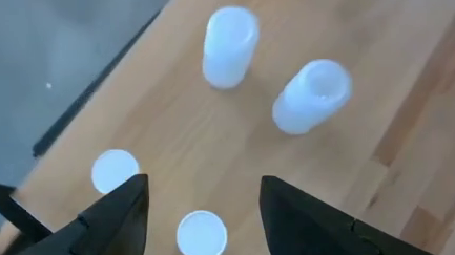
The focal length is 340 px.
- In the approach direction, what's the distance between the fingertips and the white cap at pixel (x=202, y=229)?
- 5.3 centimetres
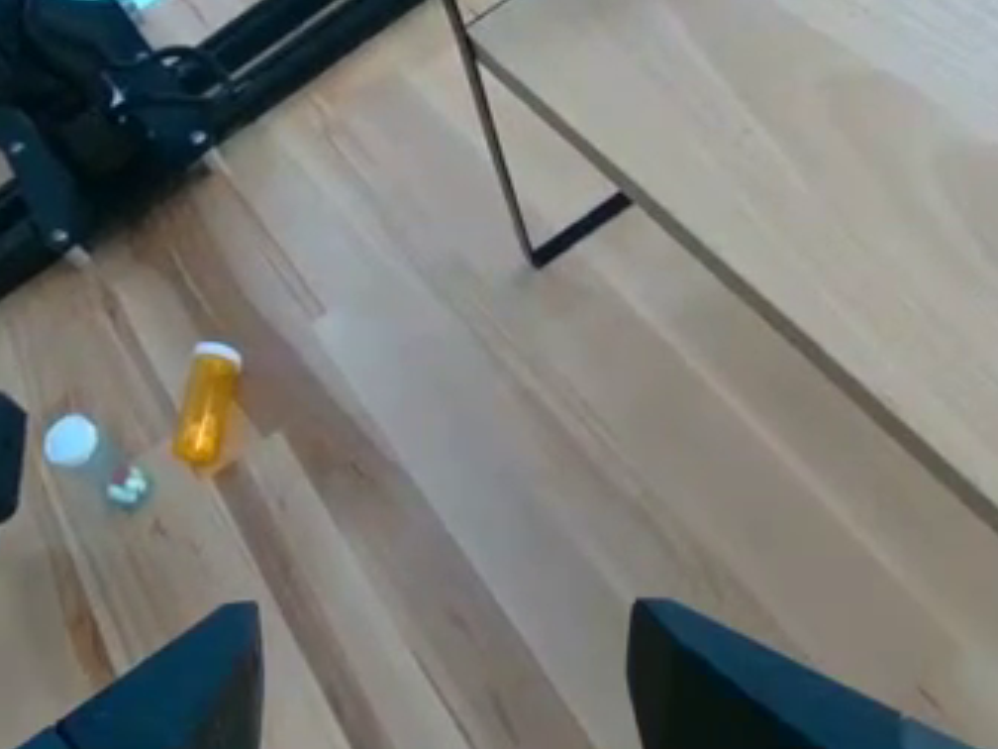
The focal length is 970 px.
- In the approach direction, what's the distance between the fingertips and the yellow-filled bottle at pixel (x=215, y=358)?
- 40.5 centimetres
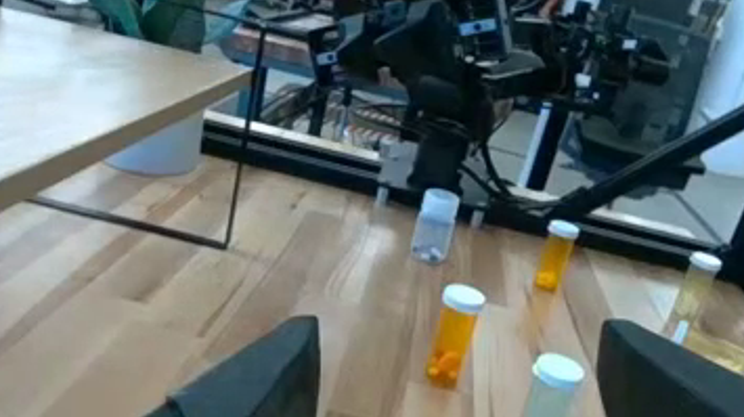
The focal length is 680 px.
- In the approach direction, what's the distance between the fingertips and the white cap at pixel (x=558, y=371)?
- 22.5 centimetres
